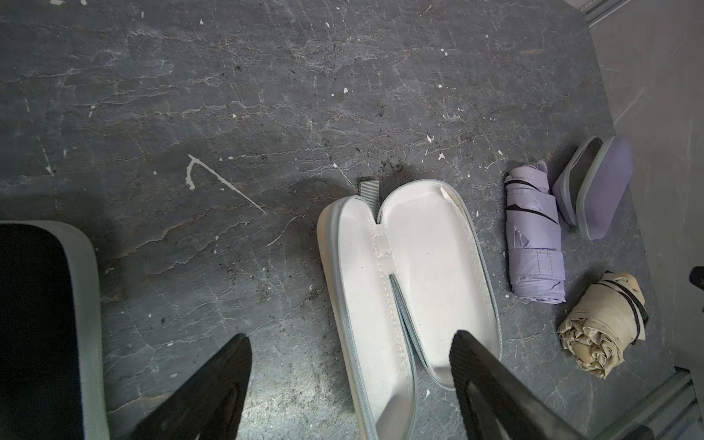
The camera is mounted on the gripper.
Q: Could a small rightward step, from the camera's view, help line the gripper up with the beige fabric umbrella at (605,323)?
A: yes
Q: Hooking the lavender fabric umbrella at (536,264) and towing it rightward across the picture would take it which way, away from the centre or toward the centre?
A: away from the centre
